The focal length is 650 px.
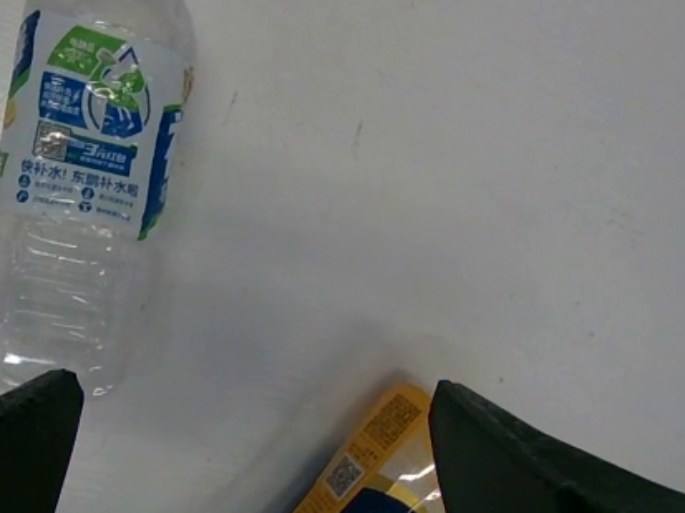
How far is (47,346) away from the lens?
23.3 cm

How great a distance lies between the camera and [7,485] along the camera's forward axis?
0.103m

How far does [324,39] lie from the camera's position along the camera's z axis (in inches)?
12.53

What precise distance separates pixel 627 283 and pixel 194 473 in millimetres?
270

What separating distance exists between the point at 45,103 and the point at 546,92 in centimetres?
25.4

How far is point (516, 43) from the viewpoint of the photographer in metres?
0.354

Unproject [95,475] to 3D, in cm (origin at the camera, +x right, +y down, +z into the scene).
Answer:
(-12.1, 10.7, 30.1)

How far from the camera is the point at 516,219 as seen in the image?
0.365 metres

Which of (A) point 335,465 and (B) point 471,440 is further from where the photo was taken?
(A) point 335,465

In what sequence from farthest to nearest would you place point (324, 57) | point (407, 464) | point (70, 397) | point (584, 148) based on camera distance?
point (584, 148), point (324, 57), point (407, 464), point (70, 397)

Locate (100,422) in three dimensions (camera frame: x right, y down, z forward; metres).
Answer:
(-0.117, 0.080, 0.299)

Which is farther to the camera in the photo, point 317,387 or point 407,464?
point 317,387

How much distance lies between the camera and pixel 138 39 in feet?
0.755

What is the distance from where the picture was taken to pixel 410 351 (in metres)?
0.352

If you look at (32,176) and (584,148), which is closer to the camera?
(32,176)

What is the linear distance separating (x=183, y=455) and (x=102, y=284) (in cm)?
11.8

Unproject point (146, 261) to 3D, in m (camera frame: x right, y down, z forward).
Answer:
(-0.092, 0.002, 0.300)

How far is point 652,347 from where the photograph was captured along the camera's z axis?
40.8 centimetres

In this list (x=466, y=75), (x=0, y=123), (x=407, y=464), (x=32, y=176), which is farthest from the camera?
(x=466, y=75)

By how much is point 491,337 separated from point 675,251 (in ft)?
0.423

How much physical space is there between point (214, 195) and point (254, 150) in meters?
0.028

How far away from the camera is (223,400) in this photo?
0.319 metres

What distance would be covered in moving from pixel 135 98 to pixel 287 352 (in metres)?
0.150
